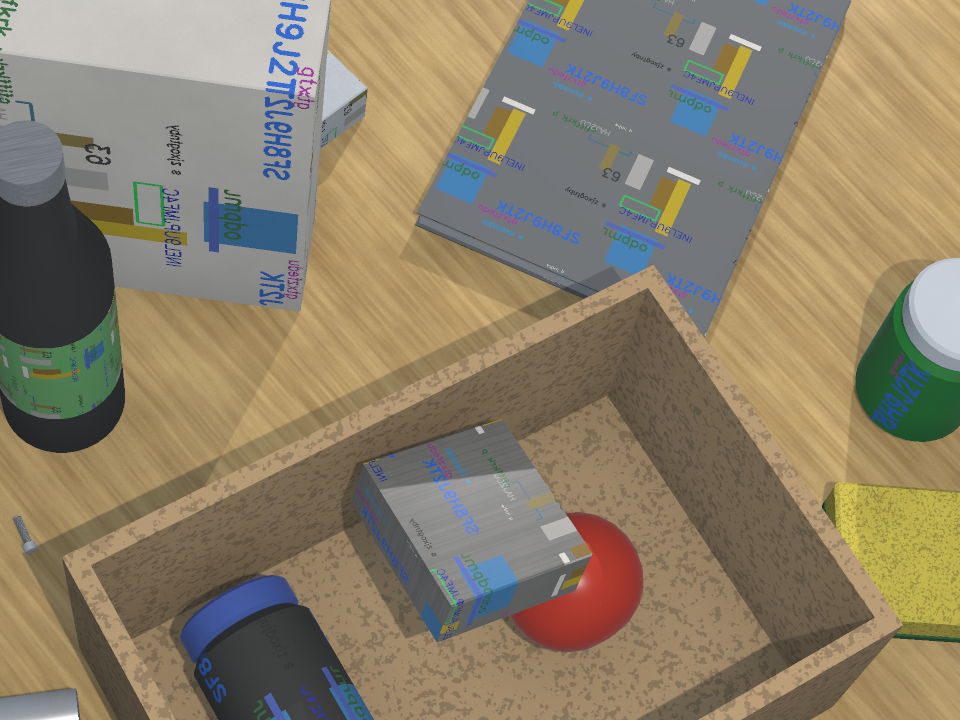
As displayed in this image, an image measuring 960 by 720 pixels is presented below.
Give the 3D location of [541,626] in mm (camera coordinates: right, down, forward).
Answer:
(28, 122, 978)

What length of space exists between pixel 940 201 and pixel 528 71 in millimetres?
236

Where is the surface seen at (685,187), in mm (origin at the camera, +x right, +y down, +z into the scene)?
(109, -92, 1131)

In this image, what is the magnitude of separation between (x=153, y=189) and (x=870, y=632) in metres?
0.384

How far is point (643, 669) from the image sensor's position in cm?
102.1

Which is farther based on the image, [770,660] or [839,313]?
[839,313]

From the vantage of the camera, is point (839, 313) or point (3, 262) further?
point (839, 313)

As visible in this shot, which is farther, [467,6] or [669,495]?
[467,6]

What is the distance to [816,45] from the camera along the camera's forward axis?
118.1cm

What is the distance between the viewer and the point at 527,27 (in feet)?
3.825

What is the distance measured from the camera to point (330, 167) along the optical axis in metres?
1.129

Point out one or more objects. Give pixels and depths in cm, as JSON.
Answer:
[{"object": "bolt", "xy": [25, 536], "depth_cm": 101.6}, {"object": "bottle", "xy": [54, 302], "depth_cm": 91.1}]

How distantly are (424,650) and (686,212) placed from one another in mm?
278

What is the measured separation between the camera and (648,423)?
3.450 feet

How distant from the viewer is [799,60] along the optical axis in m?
1.176

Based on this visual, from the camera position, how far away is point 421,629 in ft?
3.341

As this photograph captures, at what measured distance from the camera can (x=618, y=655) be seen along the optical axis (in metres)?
1.023

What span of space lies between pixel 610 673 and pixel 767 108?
0.333 metres
